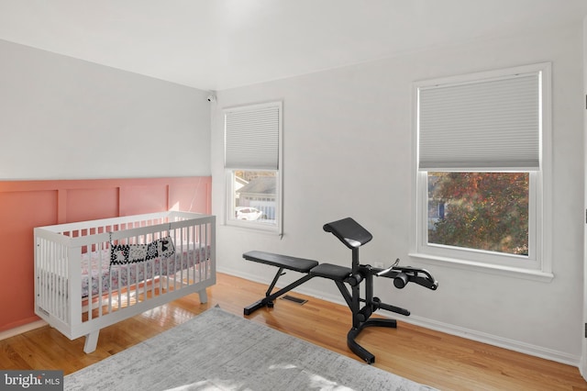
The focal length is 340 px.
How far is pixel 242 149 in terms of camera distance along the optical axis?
13.5ft

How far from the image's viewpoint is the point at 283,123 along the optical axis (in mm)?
3709

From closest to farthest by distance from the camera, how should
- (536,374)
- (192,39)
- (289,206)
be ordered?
(536,374) < (192,39) < (289,206)

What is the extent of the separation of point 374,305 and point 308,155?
1.60 m

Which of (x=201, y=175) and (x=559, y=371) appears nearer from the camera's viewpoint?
(x=559, y=371)

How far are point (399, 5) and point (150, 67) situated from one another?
239 cm

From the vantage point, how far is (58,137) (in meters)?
2.96

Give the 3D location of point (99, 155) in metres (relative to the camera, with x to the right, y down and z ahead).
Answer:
(-1.85, -0.38, 3.27)

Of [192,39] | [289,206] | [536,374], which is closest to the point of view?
[536,374]

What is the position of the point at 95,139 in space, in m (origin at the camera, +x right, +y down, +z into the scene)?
(-1.87, -0.52, 3.24)

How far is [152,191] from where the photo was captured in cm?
374

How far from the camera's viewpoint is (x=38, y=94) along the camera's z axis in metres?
2.83

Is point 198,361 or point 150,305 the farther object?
point 150,305

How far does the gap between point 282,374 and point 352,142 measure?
2.05 m

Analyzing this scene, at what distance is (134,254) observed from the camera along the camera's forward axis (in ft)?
9.03

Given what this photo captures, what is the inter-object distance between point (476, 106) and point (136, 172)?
3243mm

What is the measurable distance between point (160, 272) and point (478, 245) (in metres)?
2.65

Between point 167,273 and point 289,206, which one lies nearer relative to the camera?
point 167,273

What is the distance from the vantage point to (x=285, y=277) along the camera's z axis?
12.3 ft

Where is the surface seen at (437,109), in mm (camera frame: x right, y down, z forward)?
(1194, -709, 2832)

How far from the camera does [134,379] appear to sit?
6.97ft

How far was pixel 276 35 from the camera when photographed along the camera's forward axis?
2592 mm

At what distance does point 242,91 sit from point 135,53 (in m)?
1.34
